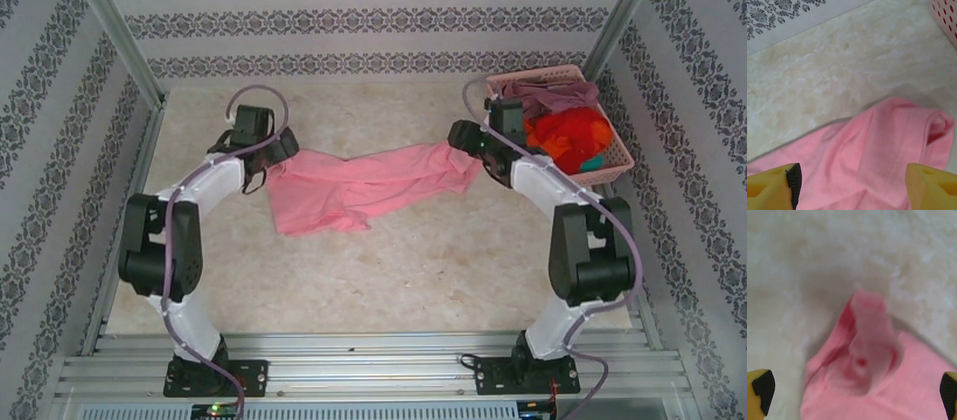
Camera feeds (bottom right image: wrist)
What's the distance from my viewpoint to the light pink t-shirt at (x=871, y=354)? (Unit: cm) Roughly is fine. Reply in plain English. Relative to the camera, the light pink t-shirt at (x=871, y=354) sits at a depth of 16 cm.
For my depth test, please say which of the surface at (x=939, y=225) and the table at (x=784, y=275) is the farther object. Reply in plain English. Given the surface at (x=939, y=225) and the table at (x=784, y=275), the farther one from the lens is the surface at (x=939, y=225).
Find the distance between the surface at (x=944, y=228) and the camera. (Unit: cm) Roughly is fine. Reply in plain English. The depth of the surface at (x=944, y=228) is 28 cm.
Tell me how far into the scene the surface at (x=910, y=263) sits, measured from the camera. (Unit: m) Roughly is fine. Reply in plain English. Relative to the camera, the surface at (x=910, y=263) sits at a depth of 0.24 m.
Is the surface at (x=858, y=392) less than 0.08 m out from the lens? no
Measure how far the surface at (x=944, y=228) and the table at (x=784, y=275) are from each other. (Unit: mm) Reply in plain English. The Euclidean distance from the surface at (x=944, y=228) to the table at (x=784, y=275) measures 261 mm.
